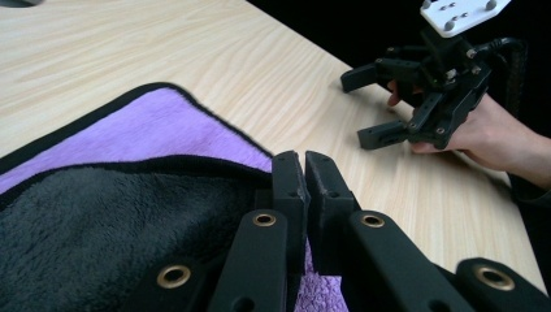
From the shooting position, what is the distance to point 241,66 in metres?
0.289

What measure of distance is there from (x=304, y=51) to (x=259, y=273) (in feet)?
1.174

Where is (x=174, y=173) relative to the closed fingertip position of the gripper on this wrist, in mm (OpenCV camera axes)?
(-70, 3, 55)

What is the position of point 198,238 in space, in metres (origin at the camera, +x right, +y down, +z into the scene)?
(-0.040, 0.042, 0.145)

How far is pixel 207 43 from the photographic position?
11.51 inches

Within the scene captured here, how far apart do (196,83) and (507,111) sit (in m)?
0.325

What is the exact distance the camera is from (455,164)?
1.074 ft

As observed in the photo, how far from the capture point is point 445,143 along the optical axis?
0.237 meters

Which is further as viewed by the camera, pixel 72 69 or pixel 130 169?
pixel 72 69

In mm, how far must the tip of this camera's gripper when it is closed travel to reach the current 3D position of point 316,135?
155

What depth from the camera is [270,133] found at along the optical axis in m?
0.242

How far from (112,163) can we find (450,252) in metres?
0.259

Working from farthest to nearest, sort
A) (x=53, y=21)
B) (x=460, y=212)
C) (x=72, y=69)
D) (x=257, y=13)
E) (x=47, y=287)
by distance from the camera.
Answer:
(x=257, y=13) > (x=460, y=212) > (x=53, y=21) > (x=72, y=69) > (x=47, y=287)

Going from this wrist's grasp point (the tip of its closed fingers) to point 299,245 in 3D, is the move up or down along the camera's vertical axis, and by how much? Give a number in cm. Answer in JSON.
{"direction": "down", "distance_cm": 1.8}

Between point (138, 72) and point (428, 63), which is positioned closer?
point (138, 72)

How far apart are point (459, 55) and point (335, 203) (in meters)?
0.237

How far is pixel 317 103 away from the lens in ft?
0.989

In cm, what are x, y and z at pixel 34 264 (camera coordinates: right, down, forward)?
(-8.5, 3.8, 9.8)

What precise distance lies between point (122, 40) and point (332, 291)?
10.12 inches

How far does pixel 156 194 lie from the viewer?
15.4 centimetres

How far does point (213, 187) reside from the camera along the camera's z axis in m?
0.172

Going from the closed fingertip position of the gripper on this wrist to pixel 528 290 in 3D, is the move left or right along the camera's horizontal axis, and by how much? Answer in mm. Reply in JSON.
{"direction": "right", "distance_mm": 35}

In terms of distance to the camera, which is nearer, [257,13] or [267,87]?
[267,87]

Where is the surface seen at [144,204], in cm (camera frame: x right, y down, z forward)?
(-6.7, 2.5, 14.4)

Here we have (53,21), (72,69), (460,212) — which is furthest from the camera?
(460,212)

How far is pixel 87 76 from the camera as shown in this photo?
0.204 m

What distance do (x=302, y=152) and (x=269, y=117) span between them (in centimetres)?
4.4
